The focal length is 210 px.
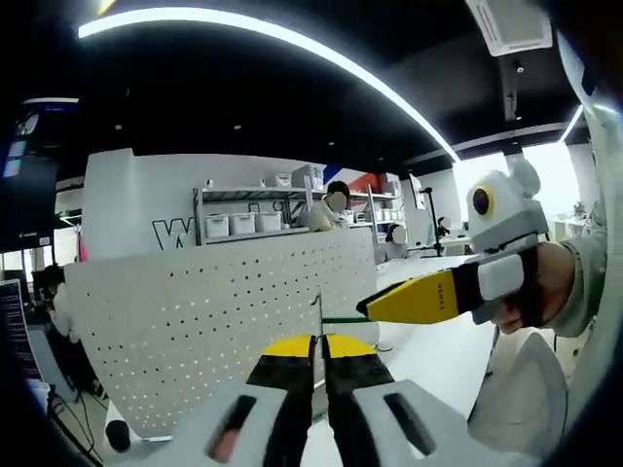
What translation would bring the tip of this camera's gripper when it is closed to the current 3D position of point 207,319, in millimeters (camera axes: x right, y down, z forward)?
(-173, 83, 162)

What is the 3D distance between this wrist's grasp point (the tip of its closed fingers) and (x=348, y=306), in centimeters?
39.5

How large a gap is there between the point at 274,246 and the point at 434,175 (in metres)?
6.07

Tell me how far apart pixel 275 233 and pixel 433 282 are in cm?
252.2

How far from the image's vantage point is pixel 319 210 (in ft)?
5.93

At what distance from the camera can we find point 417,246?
2.17 m

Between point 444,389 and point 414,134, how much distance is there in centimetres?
414.4

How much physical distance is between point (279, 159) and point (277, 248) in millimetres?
3320

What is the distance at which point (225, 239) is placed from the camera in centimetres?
211.4

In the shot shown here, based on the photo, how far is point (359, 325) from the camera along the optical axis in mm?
515

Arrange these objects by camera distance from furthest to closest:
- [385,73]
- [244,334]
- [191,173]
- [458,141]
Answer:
[458,141], [191,173], [385,73], [244,334]

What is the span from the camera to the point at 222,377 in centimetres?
28.2

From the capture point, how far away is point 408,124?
294.5cm

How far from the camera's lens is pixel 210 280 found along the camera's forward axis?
0.979 ft

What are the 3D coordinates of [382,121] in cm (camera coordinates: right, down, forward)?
(108.6, -188.9, 282.8)

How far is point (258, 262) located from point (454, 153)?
4979 millimetres

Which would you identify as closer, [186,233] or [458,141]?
[186,233]

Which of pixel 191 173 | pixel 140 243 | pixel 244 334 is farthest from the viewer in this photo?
pixel 191 173

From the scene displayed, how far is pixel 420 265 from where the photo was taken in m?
1.61

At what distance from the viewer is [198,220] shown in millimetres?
2331

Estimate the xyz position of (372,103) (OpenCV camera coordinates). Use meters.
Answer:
(0.803, -1.877, 2.362)

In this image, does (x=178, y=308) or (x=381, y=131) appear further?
(x=381, y=131)

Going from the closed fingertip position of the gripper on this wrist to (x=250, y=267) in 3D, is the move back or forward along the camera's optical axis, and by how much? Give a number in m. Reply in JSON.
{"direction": "forward", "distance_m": 0.221}

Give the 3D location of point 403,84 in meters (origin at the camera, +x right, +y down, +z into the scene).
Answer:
(1.143, -1.984, 1.928)

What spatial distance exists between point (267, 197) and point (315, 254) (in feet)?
9.05

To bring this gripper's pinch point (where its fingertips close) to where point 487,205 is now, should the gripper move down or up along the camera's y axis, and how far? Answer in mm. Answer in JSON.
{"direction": "up", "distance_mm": 77}

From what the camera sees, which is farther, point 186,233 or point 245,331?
point 186,233
